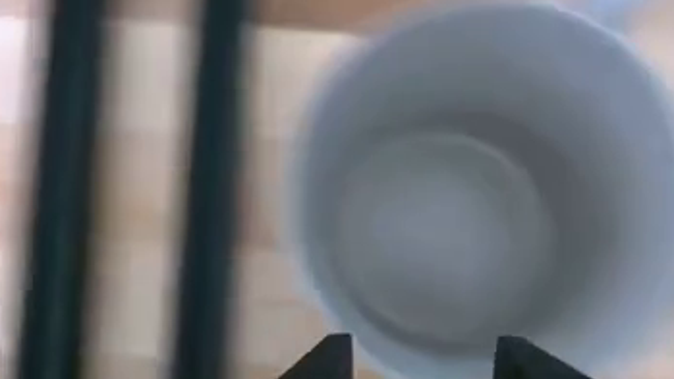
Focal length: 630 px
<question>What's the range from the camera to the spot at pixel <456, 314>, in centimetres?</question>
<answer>roughly 23.9cm</answer>
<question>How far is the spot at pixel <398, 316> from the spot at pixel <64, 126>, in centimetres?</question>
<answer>roughly 15.0cm</answer>
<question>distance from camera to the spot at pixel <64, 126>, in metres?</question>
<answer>roughly 0.250m</answer>
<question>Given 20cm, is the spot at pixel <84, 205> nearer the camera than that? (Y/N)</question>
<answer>N</answer>
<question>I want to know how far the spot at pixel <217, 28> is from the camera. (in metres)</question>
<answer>roughly 0.259m</answer>
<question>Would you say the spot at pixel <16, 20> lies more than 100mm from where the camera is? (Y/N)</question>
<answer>Y</answer>
